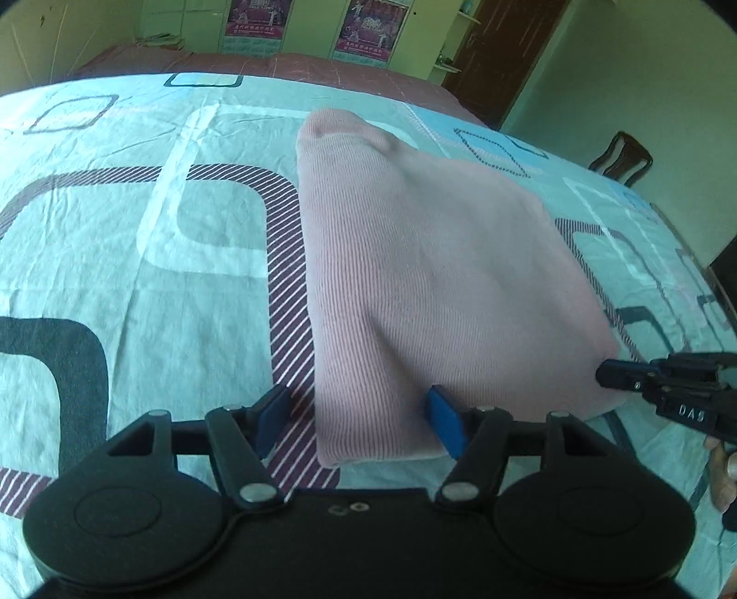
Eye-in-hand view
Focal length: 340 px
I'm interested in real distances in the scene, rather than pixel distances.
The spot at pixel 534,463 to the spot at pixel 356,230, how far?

Roughly 16.0 centimeters.

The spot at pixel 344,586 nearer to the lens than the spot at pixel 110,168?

Yes

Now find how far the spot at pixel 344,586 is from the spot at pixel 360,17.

It's about 251.7 centimeters.

